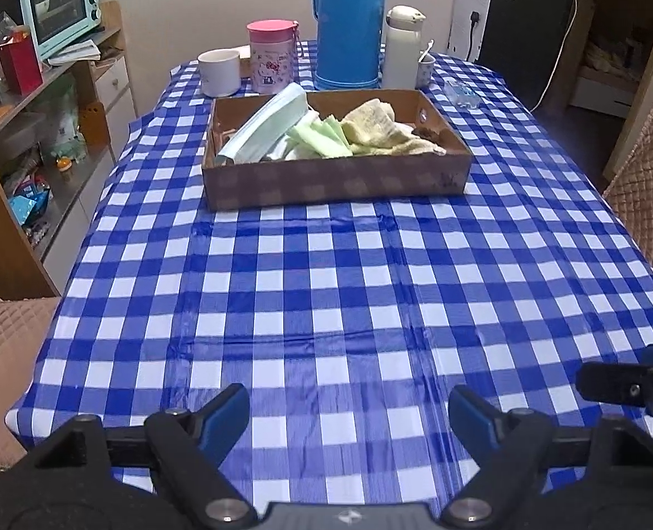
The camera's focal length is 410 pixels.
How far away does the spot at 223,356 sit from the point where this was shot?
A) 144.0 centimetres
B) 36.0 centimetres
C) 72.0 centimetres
B) 36.0 centimetres

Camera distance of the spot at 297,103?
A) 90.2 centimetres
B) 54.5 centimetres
B) 54.5 centimetres

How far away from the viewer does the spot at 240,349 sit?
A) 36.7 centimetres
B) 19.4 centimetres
A) 36.7 centimetres

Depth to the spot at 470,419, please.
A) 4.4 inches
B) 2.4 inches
A) 4.4 inches

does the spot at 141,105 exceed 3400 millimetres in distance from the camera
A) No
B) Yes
A) No

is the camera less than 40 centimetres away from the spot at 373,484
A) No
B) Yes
B) Yes

